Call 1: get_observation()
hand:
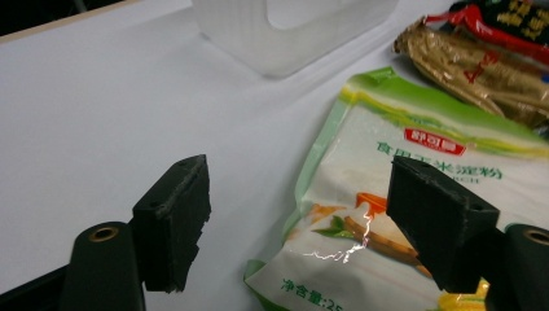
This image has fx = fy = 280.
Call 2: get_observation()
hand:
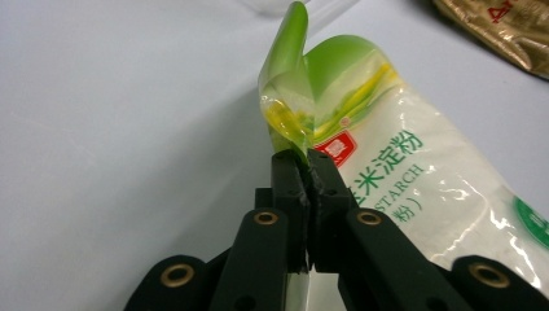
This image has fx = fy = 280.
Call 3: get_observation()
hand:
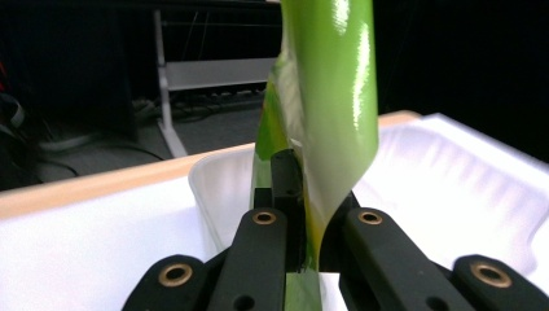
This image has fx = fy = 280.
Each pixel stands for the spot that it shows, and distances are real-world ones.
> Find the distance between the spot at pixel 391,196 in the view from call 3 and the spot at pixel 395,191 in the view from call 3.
0.8 cm
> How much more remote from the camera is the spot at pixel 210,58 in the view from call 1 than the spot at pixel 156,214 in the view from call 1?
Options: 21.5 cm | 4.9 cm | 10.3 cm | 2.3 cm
21.5 cm
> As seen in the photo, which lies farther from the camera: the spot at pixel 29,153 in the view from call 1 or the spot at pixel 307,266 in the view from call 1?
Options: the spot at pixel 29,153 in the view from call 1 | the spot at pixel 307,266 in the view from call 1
the spot at pixel 29,153 in the view from call 1
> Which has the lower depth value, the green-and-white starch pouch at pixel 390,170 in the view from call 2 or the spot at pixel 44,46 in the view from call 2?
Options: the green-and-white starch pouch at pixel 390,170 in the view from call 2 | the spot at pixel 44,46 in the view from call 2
the green-and-white starch pouch at pixel 390,170 in the view from call 2
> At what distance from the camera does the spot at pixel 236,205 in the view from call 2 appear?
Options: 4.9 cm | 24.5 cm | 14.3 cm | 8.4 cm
14.3 cm
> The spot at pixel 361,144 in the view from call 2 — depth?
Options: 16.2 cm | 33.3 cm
16.2 cm
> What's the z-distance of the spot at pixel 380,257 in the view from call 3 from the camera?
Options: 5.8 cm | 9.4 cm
5.8 cm
